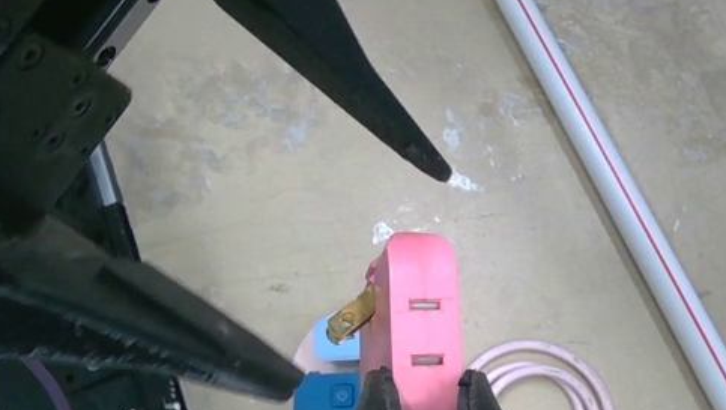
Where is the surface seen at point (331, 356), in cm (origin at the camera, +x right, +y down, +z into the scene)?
(-1.9, 9.2, 39.4)

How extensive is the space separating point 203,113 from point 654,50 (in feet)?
1.186

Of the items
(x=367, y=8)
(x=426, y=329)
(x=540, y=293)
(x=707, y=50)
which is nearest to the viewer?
(x=426, y=329)

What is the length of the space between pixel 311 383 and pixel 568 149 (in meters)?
0.257

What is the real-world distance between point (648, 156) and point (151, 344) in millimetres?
420

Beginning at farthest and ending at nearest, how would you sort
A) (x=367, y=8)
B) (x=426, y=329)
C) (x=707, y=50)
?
(x=367, y=8), (x=707, y=50), (x=426, y=329)

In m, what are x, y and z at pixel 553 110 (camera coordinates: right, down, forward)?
(0.146, -0.072, 0.493)

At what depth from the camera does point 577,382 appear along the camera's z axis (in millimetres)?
416

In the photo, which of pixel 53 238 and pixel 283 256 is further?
pixel 283 256

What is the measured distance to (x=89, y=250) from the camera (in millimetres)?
158

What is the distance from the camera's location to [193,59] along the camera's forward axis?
0.572m

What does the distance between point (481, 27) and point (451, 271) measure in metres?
0.415

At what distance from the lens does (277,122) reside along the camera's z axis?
538 millimetres

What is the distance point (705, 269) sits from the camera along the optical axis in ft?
1.418

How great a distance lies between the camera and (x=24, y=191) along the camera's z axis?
157 millimetres

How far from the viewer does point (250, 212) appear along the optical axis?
1.697ft

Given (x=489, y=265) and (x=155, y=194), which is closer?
(x=489, y=265)

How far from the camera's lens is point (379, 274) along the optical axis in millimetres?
161

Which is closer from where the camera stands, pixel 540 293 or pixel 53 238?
pixel 53 238

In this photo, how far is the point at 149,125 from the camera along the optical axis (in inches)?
22.05

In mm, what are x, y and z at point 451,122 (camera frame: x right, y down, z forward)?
(69, -63, 507)

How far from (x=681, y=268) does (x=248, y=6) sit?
0.380 meters

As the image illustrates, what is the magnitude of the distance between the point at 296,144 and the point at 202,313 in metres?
0.372
